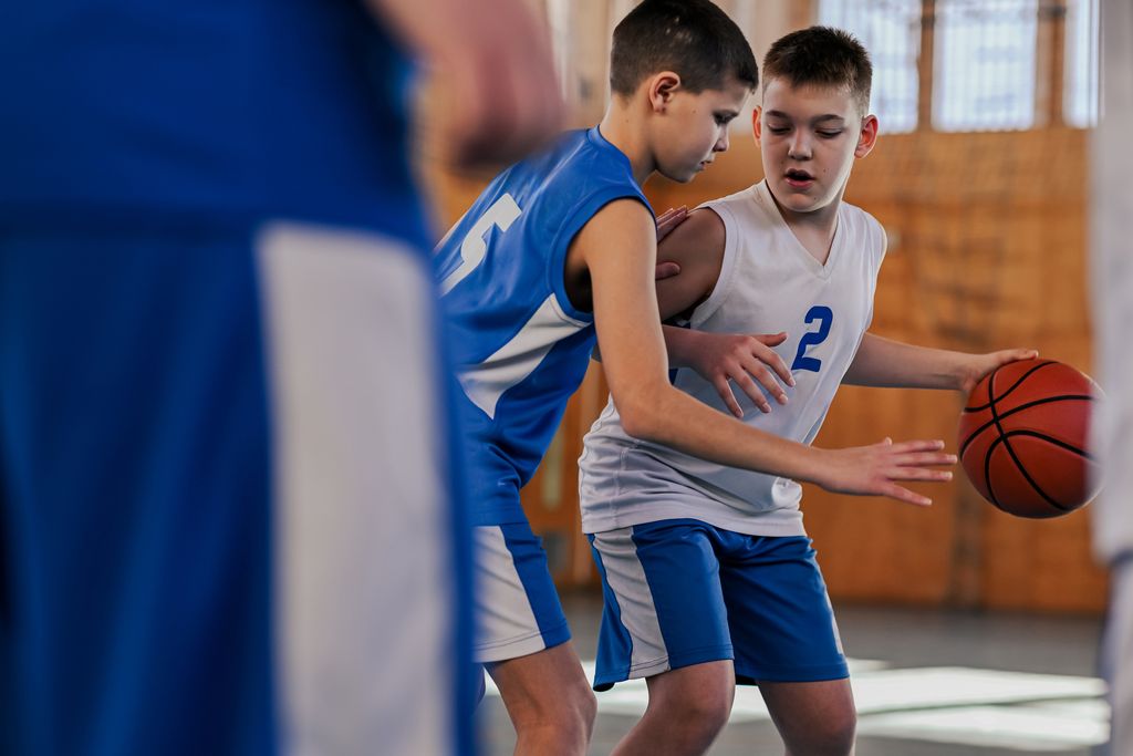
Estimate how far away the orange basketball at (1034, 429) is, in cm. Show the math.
Endpoints: (1028, 358), (1028, 518)
Real size ~ 32.7 cm
Size in the image = 518 - 358 = 160 px
Focal length ~ 2780 px
Distance from the camera = focal length * real size / size in the image = 2780 * 32.7 / 160 = 568.2 cm
